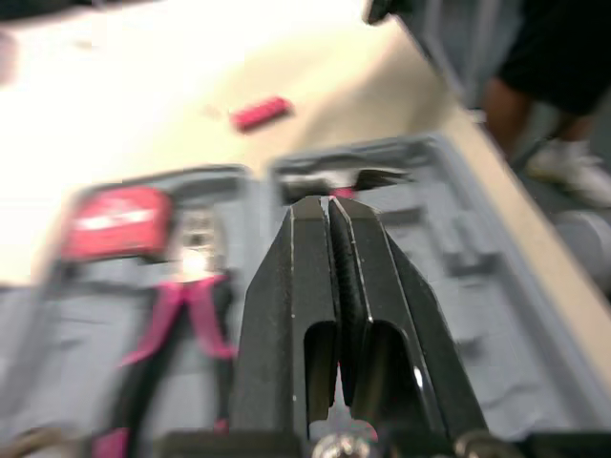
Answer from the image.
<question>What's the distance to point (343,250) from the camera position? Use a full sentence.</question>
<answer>Point (343,250) sits 7.1 cm from the camera.</answer>
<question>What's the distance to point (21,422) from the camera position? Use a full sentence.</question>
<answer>Point (21,422) sits 16.2 cm from the camera.</answer>
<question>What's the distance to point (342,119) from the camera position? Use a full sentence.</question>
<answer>Point (342,119) sits 31.2 cm from the camera.</answer>
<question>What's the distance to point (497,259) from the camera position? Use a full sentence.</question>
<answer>Point (497,259) sits 17.9 cm from the camera.</answer>
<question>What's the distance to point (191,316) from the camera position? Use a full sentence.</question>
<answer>Point (191,316) sits 18.1 cm from the camera.</answer>
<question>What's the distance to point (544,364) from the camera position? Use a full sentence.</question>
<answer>Point (544,364) sits 14.7 cm from the camera.</answer>
